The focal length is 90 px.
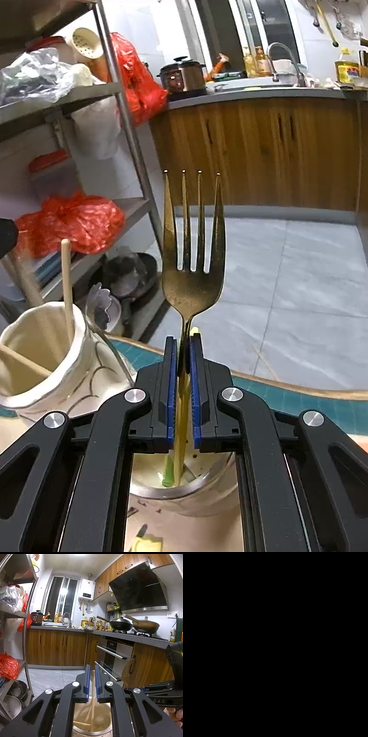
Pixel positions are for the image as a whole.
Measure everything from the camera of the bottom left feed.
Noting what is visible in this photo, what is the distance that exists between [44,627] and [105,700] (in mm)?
1482

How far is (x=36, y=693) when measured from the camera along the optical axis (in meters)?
0.78

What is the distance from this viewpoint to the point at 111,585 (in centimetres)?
120.8

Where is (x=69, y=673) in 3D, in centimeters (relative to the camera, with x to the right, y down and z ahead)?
(-40.0, 50.1, 147.7)

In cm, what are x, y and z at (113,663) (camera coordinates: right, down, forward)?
(21.5, 18.1, 82.6)

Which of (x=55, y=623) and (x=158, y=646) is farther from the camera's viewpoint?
(x=55, y=623)

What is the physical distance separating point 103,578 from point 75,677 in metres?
2.02

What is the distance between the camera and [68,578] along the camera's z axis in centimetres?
180.1

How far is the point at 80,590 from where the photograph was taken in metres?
1.72

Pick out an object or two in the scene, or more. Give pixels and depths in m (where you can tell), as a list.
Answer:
- oven [113,658]
- cream ceramic holder [106,731]
- steel shelf rack [25,641]: 0.621 m
- wooden chopstick [92,702]

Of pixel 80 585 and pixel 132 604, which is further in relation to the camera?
pixel 80 585

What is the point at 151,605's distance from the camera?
83.0 cm

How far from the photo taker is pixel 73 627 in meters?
1.82

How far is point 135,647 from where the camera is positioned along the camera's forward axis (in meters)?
0.58

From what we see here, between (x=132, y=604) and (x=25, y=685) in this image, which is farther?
(x=132, y=604)

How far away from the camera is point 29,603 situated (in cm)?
56.4

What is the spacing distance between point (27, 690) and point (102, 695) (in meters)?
1.01

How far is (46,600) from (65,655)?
147.3 centimetres
